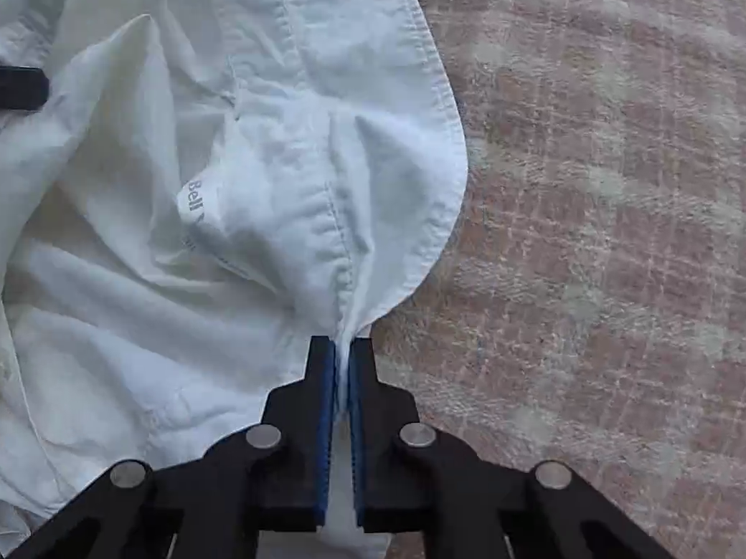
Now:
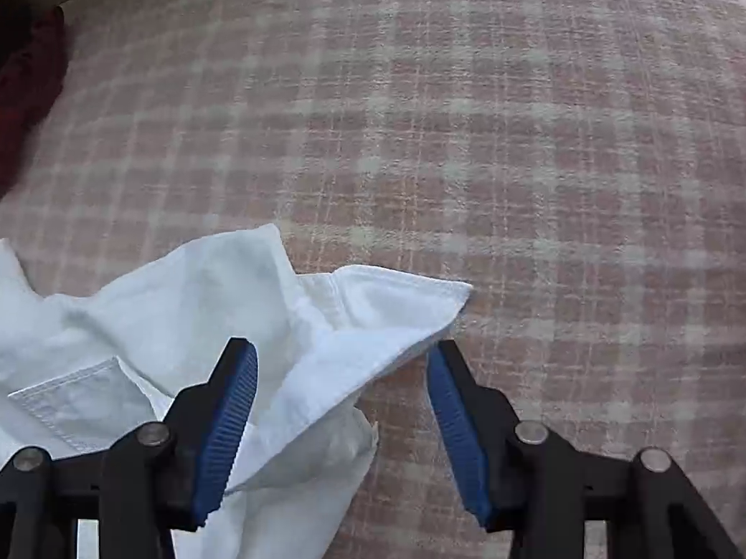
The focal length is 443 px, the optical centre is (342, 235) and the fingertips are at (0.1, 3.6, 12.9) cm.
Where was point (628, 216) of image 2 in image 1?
out of view
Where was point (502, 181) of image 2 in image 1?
[672, 111]
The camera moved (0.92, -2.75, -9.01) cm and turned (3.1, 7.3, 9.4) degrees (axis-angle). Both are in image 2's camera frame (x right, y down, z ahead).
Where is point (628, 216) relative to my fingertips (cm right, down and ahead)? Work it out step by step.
In image 1: out of view, so can't triangulate
Depth ≈ 20.7 cm
Right of the camera ≈ 15.8 cm
Down from the camera ≈ -1.0 cm
Offset = (right, down, depth) − fingertips = (15.8, -1.0, 20.7) − (0.1, 3.6, 12.9) = (15.7, -4.6, 7.8) cm
Is that point where the fingertips would close? no
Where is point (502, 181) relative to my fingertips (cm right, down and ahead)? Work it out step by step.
In image 1: (672, 111)
Lens distortion: too large to triangulate
Depth ≈ 23.5 cm
Right of the camera ≈ 9.0 cm
Down from the camera ≈ -3.0 cm
Offset = (right, down, depth) − fingertips = (9.0, -3.0, 23.5) − (0.1, 3.6, 12.9) = (8.9, -6.6, 10.6) cm
Is that point where the fingertips would close? no
